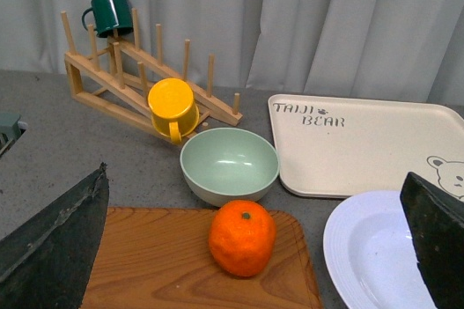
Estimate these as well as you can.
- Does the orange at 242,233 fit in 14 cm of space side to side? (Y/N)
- Y.
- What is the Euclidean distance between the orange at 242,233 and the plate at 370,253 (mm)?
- About 179 mm apart.
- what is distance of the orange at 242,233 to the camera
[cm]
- Maybe 35.4 cm.
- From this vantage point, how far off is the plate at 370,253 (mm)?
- The plate at 370,253 sits about 422 mm away.
